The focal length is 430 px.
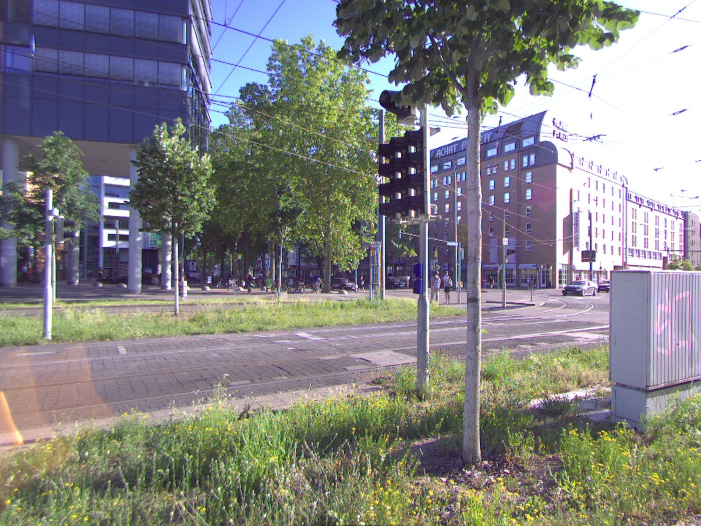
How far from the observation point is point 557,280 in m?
69.2

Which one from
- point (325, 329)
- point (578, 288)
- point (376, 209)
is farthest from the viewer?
point (578, 288)

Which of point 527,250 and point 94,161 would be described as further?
point 527,250

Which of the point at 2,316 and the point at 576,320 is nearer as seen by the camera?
the point at 2,316

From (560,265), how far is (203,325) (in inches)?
2711

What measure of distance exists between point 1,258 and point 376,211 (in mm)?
32106

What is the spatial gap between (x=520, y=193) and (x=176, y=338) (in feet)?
235

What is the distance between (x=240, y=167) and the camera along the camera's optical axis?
34.9 meters

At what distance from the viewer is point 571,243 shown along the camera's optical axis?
233ft

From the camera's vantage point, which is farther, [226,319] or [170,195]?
[170,195]

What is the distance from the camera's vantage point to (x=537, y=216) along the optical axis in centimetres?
6979

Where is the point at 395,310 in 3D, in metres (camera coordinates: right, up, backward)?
(1.92, -1.92, -18.10)

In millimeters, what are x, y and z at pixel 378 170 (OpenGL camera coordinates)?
(399, 1256, -6091)

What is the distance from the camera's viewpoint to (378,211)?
6.20 meters

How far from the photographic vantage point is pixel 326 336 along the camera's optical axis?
35.8 ft

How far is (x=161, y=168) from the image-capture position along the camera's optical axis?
1411 centimetres

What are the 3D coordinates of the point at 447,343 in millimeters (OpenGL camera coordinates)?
(2269, -1798, -9944)

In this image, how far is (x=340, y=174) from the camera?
106 ft

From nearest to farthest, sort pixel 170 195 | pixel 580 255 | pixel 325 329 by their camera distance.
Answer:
pixel 325 329, pixel 170 195, pixel 580 255

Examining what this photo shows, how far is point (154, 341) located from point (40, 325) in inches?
113

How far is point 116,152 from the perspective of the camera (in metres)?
32.9

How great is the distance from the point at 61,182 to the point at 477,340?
21387 mm

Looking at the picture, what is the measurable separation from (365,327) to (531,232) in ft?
215
